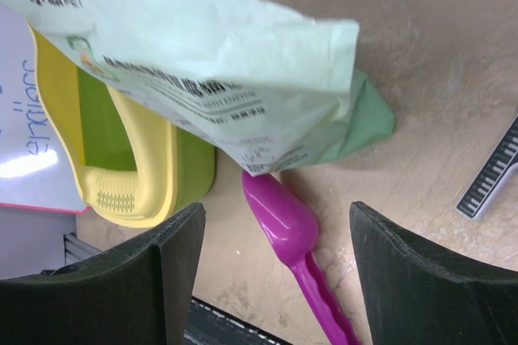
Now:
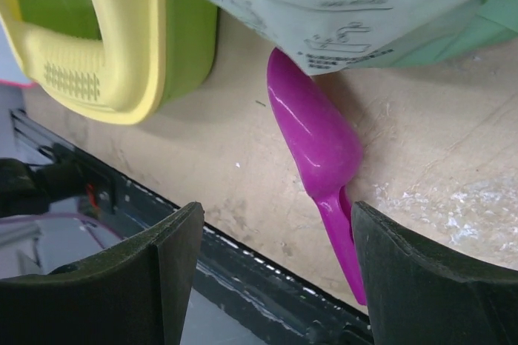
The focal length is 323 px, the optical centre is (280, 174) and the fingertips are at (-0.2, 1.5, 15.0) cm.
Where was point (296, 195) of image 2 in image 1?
[283, 270]
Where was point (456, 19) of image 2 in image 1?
[335, 132]
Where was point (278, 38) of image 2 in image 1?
[226, 150]
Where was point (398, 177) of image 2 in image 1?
[349, 241]
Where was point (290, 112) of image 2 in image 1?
[258, 202]
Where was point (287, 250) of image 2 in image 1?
[283, 322]
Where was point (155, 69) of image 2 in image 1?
[171, 182]
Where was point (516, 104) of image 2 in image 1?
[407, 176]
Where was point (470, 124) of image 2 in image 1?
[384, 195]
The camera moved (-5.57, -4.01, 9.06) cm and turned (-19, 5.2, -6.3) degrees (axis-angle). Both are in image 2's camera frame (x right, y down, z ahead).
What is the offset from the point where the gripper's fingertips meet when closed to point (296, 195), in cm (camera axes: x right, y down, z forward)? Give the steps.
Match in image 1: (283, 270)
Lens distortion: small
With the camera's turn undone = (283, 270) rotated by (19, -5.2, 6.3) degrees = (249, 159)
Shift in x = 249 - 296 = -47 px
Pixels from centre = 249 - 280 = -31 px
Depth = (focal length × move right - pixels from centre × move ahead) / shift = (323 × (-5.57) - (-31) × 9.06) / (-47) = (-1799.11 - (-280.86)) / (-47) = -1518.25 / (-47) = 32.3 cm
Right of the camera = (x - centre x) × depth / focal length = (296 - 280) × 32.3 / 323 = 1.6 cm
Down from the camera = (y - centre y) × depth / focal length = (195 - 174) × 32.3 / 323 = 2.1 cm
Offset = (right, down, depth) - fingertips = (1.6, 2.1, 32.3) - (-0.2, 1.5, 15.0) = (1.8, 0.6, 17.3) cm
Is that point where the fingertips would close? no
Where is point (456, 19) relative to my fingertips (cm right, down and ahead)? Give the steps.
Match in image 1: (335, 132)
Lens distortion: small
With the camera's turn undone = (335, 132) rotated by (19, -5.2, 6.3) degrees = (320, 21)
Shift in x = 320 - 456 = -136 px
Pixels from centre = 320 - 280 = 40 px
Depth = (focal length × move right - pixels from centre × move ahead) / shift = (323 × (-5.57) - 40 × 9.06) / (-136) = (-1799.11 - 362.4) / (-136) = -2161.51 / (-136) = 15.9 cm
Right of the camera ≈ 8.8 cm
Down from the camera ≈ -7.7 cm
Offset = (right, down, depth) - fingertips = (8.8, -7.7, 15.9) - (-0.2, 1.5, 15.0) = (9.0, -9.2, 0.9) cm
Is that point where the fingertips would close? no
